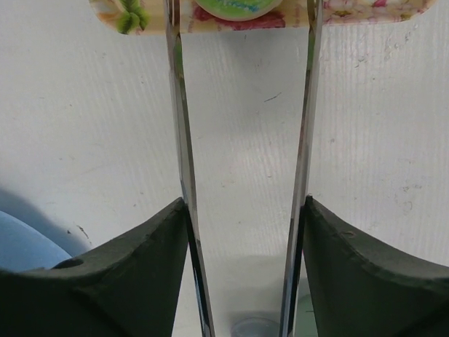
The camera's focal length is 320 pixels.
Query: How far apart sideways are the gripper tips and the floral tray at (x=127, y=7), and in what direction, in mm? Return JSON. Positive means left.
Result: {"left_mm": 78}
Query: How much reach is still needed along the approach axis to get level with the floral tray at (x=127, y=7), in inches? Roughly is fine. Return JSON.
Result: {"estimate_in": 5}
